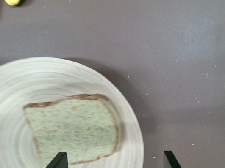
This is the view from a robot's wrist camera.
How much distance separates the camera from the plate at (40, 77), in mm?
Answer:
246 mm
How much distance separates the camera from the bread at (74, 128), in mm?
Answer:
237 mm
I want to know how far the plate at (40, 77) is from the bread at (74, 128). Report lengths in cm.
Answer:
9.3 cm
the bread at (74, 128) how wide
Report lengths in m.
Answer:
0.129 m
